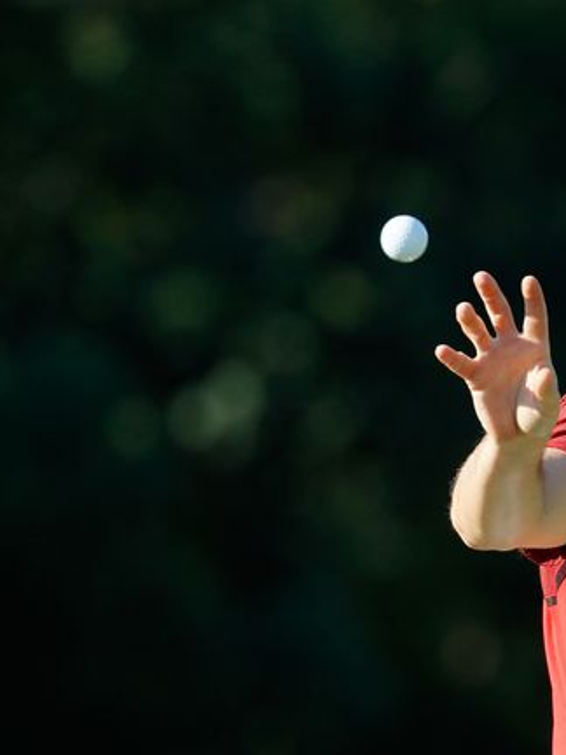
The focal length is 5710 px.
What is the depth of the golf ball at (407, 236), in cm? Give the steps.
Opposite edges: (379, 239), (429, 239)
Physical size ≈ 9.5 cm
Apparent size = 429 - 379 = 50 px
Distance = focal length * physical size / apparent size = 5710 * 9.5 / 50 = 1084.9 cm
